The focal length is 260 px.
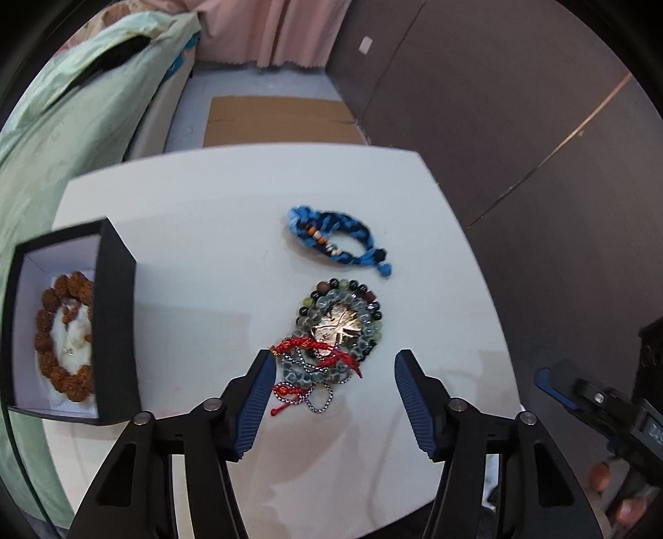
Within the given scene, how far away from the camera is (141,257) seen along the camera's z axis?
0.510ft

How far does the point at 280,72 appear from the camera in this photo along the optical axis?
1115mm

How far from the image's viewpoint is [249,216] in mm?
195

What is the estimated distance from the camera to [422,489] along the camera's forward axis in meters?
0.15

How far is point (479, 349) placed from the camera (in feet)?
0.69

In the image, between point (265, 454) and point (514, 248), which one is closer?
point (265, 454)

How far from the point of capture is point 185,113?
31.29 inches

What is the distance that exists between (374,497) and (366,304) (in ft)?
0.49

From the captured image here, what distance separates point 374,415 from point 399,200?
205mm

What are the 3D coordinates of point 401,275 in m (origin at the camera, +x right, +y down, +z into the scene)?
(0.059, -0.011, 0.216)

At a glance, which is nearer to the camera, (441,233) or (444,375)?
(444,375)

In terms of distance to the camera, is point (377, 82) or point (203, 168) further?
point (377, 82)

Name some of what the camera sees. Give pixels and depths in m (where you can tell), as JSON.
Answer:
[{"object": "blue braided bracelet", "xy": [335, 240]}, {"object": "black box", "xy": [116, 323], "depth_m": 0.110}, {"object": "brown bead bracelet", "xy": [61, 335]}]

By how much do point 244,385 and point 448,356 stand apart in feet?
0.59

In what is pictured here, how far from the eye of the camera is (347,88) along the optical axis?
41.04 inches

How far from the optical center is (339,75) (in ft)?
3.53

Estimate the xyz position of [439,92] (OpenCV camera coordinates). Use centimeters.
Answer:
(32.8, -61.1, 57.2)

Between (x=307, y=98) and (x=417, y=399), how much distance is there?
4.610 feet
